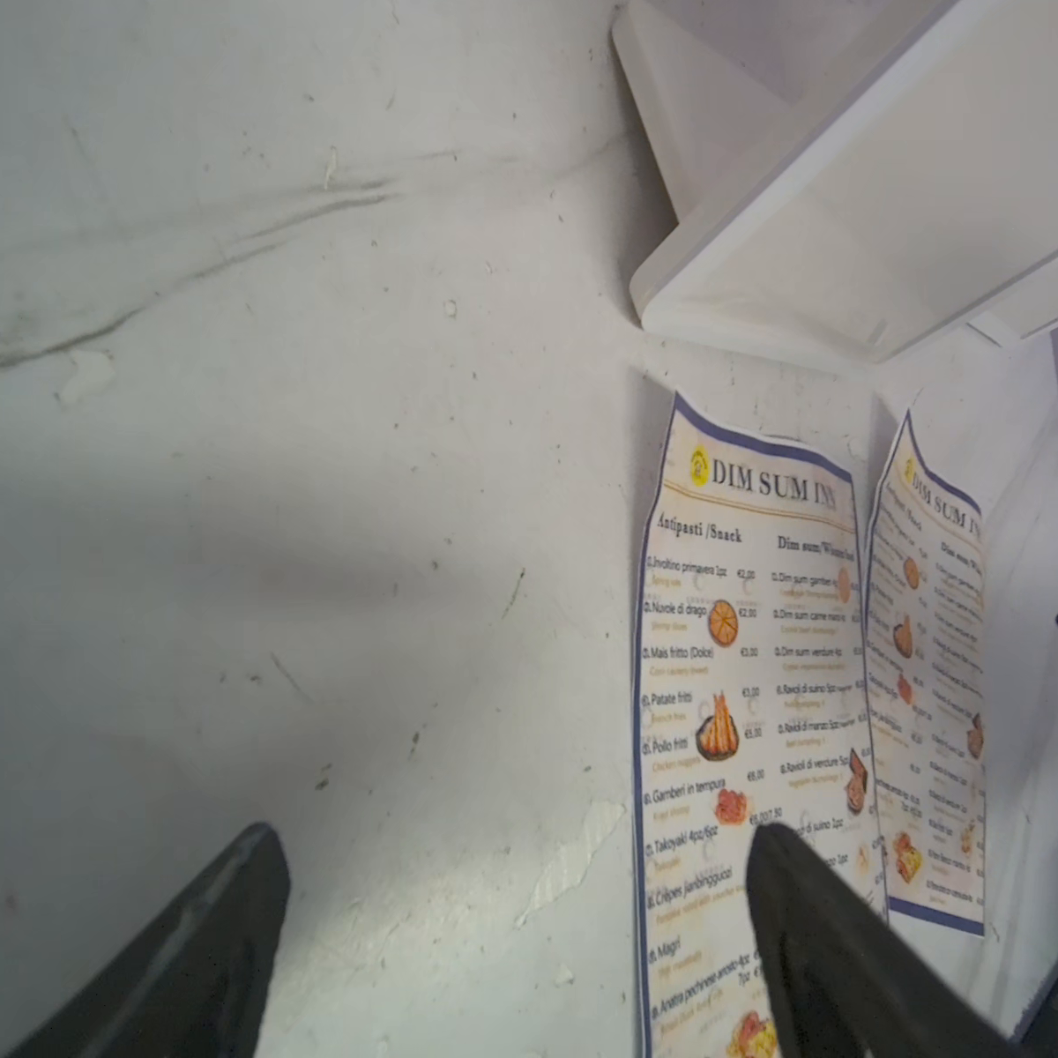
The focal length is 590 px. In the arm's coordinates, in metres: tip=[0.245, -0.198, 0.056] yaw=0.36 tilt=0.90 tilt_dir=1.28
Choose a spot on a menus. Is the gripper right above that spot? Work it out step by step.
Menus: pixel (925, 604)
Going straight down, the gripper lands at: (415, 807)
Error right in the image ≈ 0.278 m
Error up in the image ≈ 0.050 m
Image right, in the arm's axes = (cos(yaw), sin(yaw)) = (cos(0.36), sin(0.36)) = (0.936, 0.352)
Image up, in the arm's axes = (-sin(yaw), cos(yaw)) = (-0.352, 0.936)
Move = error right * image right + error up * image up = 0.278 * (0.936, 0.352) + 0.050 * (-0.352, 0.936) = (0.243, 0.145) m
Goal = tip + move = (0.245, -0.198) + (0.243, 0.145) = (0.488, -0.053) m
Distance to move = sqrt(0.243^2 + 0.145^2) = 0.283 m
Lined up (within 0.02 m)? 0.283 >= 0.02, so no
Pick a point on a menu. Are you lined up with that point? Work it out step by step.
Menu: pixel (766, 733)
Going straight down, the gripper lands at: (415, 807)
Error right in the image ≈ 0.133 m
Error up in the image ≈ 0.004 m
Image right, in the arm's axes = (cos(yaw), sin(yaw)) = (cos(0.36), sin(0.36)) = (0.936, 0.352)
Image up, in the arm's axes = (-sin(yaw), cos(yaw)) = (-0.352, 0.936)
Move = error right * image right + error up * image up = 0.133 * (0.936, 0.352) + 0.004 * (-0.352, 0.936) = (0.123, 0.051) m
Goal = tip + move = (0.245, -0.198) + (0.123, 0.051) = (0.368, -0.147) m
Distance to move = sqrt(0.123^2 + 0.051^2) = 0.133 m
Lined up (within 0.02 m)? 0.133 >= 0.02, so no
